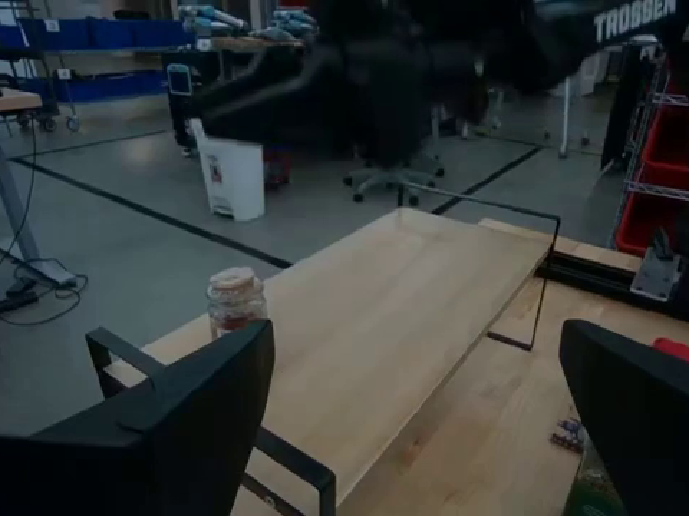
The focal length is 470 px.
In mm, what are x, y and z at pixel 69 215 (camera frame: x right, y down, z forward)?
(-1687, -260, 2971)

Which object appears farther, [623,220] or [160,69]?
[160,69]

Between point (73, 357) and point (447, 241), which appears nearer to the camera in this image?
point (447, 241)

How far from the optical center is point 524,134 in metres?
4.965

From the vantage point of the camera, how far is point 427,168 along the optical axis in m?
3.700

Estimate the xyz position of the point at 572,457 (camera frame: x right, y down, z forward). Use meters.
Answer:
(0.217, 0.191, 0.424)

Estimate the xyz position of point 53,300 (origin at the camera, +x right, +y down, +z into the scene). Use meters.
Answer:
(-1.266, 0.186, 2.108)

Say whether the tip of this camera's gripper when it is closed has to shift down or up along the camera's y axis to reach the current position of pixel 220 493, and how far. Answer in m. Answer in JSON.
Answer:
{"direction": "down", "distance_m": 0.021}

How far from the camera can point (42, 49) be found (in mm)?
4722

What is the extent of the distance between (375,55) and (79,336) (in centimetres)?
200.2

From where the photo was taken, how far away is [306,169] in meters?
3.773

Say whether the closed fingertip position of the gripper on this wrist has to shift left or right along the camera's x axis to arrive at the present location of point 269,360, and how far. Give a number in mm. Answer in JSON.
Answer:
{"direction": "left", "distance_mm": 35}

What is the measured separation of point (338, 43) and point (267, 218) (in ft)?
8.950

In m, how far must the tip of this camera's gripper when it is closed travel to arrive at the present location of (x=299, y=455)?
0.139

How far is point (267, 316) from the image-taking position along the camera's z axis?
381 mm

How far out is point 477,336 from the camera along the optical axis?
360mm

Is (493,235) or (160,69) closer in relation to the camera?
(493,235)

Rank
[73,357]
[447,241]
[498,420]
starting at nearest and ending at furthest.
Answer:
[498,420], [447,241], [73,357]

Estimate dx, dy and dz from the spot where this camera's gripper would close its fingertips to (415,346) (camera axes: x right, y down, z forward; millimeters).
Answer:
(36, 47, 240)

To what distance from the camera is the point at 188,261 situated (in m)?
2.439

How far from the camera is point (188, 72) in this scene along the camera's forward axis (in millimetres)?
3601

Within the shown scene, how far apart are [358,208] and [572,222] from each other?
4.561ft

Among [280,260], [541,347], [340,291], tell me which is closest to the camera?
[340,291]

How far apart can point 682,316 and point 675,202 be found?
4.675ft

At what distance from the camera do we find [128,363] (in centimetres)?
30.0

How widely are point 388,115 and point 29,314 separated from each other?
2245 millimetres

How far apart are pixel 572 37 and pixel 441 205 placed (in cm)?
285.4
